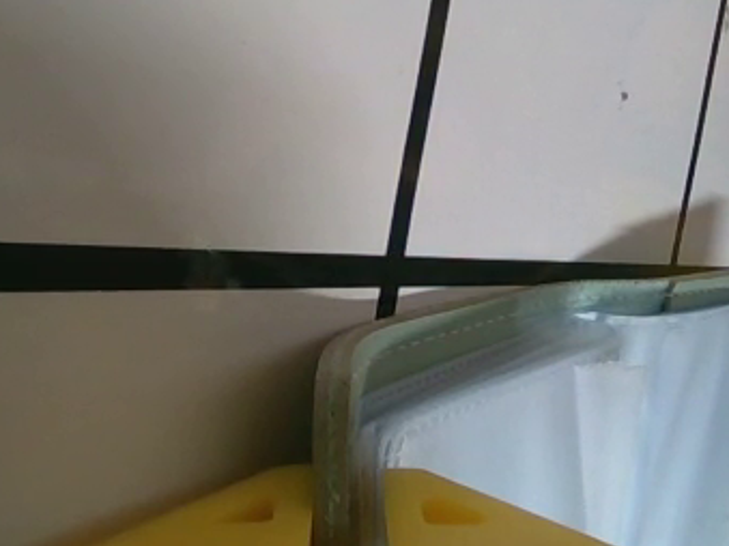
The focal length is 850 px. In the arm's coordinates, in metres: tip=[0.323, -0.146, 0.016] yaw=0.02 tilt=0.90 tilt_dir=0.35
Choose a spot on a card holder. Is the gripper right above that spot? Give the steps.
Card holder: pixel (558, 409)
Spot straight below the gripper: (303, 486)
Gap right in the picture ≈ 0.048 m
Gap up in the picture ≈ -0.005 m (measured in the arm's xy plane; from this camera angle, the point appears above the landing spot)
Picture right, in the arm's axes = (cos(yaw), sin(yaw)) = (cos(0.02), sin(0.02)) = (1.000, 0.020)
Picture up, in the arm's axes = (-sin(yaw), cos(yaw)) = (-0.020, 1.000)
Move = gap right * picture right + gap up * picture up = 0.048 * (1.000, 0.020) + (-0.005) * (-0.020, 1.000) = (0.048, -0.004) m
Target = tip + move = (0.323, -0.146) + (0.048, -0.004) = (0.371, -0.150) m
Distance to move = sqrt(0.048^2 + (-0.004)^2) = 0.048 m
Lined up (within 0.02 m)? 0.048 >= 0.02, so no
